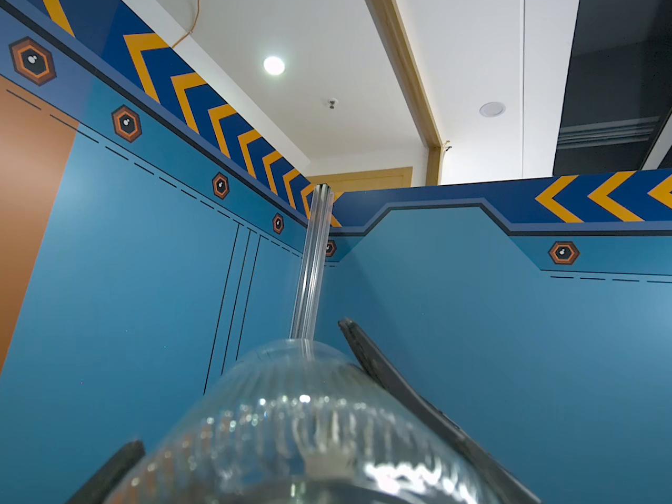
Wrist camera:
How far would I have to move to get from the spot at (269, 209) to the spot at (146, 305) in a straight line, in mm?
346 millimeters

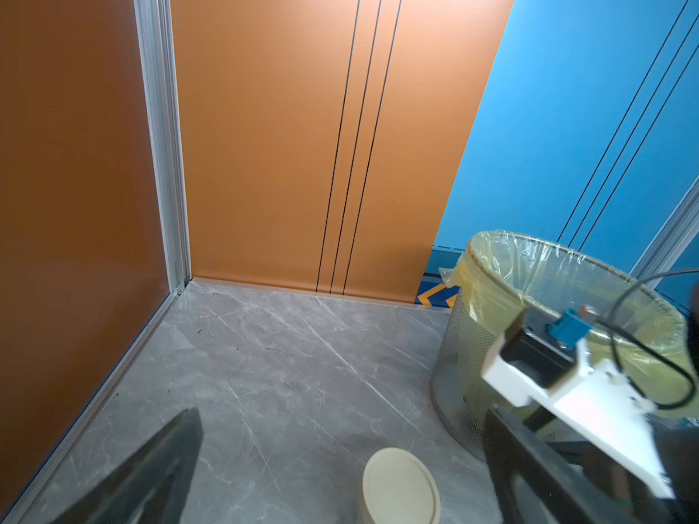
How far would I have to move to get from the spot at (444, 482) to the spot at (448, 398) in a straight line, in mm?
123 millimeters

